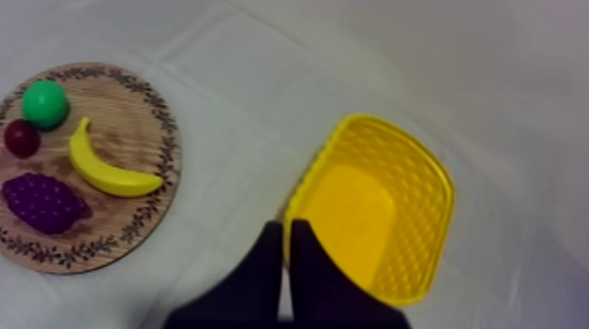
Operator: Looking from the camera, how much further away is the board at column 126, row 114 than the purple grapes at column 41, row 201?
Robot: 126 millimeters
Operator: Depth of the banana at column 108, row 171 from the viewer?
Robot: 378 millimeters
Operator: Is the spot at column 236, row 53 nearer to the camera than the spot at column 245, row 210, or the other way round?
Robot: the spot at column 245, row 210
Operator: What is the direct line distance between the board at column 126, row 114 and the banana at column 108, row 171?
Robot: 105 millimeters
